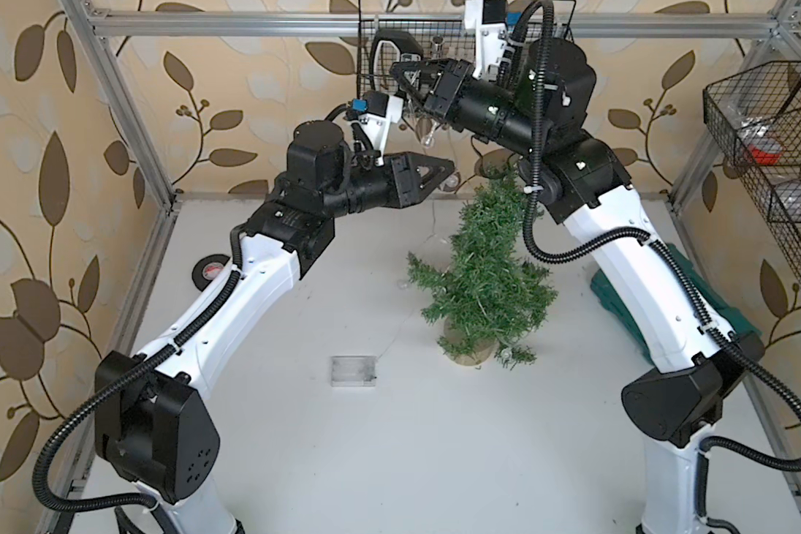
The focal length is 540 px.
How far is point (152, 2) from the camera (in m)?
0.93
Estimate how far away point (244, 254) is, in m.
0.56
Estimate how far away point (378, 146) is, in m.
0.67
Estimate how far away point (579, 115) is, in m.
0.54
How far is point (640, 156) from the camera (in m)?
1.19
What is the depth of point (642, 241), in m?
0.52
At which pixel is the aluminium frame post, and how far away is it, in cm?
(81, 17), 92.1 cm
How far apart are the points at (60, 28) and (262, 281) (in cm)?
68.8
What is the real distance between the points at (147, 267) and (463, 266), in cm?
76.8
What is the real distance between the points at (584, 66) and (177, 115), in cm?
86.7
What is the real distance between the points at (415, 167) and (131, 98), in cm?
71.7
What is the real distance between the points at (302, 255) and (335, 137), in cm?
13.4
